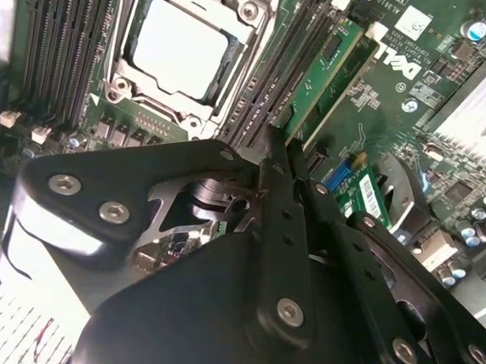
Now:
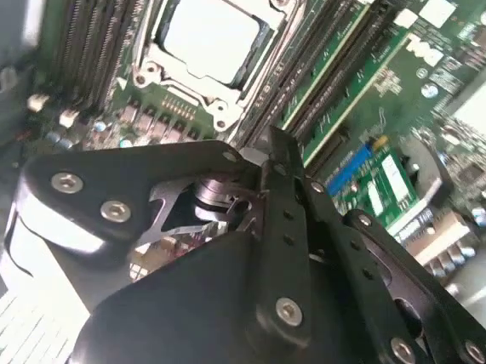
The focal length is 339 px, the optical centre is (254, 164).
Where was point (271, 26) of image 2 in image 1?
[240, 40]
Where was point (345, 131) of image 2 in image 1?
[323, 148]
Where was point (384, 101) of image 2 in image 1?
[362, 117]
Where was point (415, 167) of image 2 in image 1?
[390, 188]
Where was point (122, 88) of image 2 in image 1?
[96, 103]
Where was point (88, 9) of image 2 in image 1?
[56, 25]
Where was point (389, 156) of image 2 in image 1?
[366, 175]
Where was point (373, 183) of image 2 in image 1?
[349, 203]
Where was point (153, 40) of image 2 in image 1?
[122, 55]
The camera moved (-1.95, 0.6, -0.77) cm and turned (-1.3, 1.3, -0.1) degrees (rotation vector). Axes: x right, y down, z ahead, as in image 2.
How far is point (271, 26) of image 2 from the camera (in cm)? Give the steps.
Match in image 1: (240, 40)
Lens distortion: small
Without the rotation = (240, 40) rotated by (1.3, -1.3, 0.1) degrees = (232, 31)
Shift in x = 232 - 271 = -39 px
Pixels from centre = 232 - 254 = -22 px
Depth = (focal length * move right - pixels from centre * move ahead) / shift = (339 * (-1.95) - (-22) * (-0.77)) / (-39) = (-661.05 - 16.94) / (-39) = -677.99 / (-39) = 17.4 cm
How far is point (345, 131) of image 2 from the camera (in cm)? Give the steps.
Match in image 1: (323, 148)
Lens distortion: small
Without the rotation = (323, 148) rotated by (1.3, -1.3, 0.1) degrees = (315, 140)
Shift in x = 315 - 345 = -30 px
Pixels from centre = 315 - 254 = 61 px
Depth = (focal length * move right - pixels from centre * move ahead) / shift = (339 * (-1.95) - 61 * (-0.77)) / (-30) = (-661.05 - (-46.97)) / (-30) = -614.08 / (-30) = 20.5 cm
